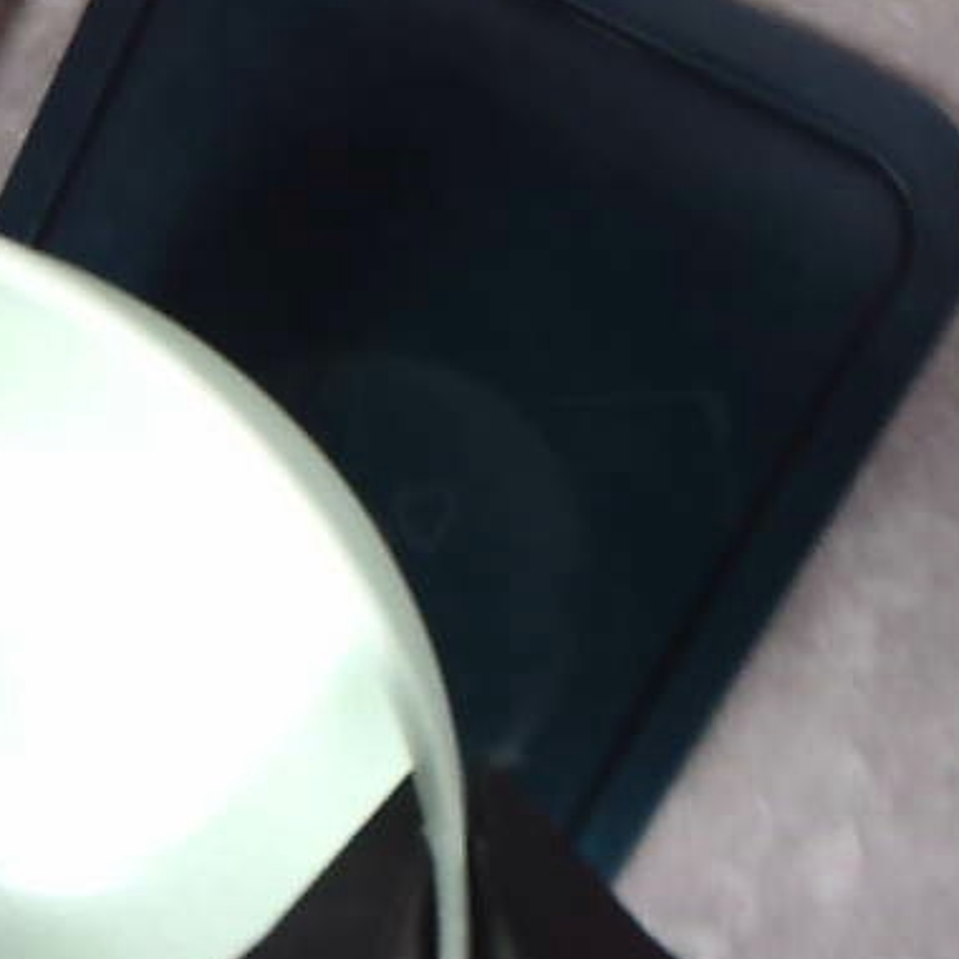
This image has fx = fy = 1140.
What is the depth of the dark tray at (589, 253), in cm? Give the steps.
Actual span ≈ 15.6 cm
Edge pixels: (65, 65), (823, 519)
Span in the image = √((823 − 65)² + (519 − 65)²) = 884 px
Distance = focal length × actual span ÷ span in the image = 1140 × 15.6 ÷ 884 = 20.1 cm
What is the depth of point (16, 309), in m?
0.130
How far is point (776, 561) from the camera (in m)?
0.194
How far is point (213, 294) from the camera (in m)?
0.206
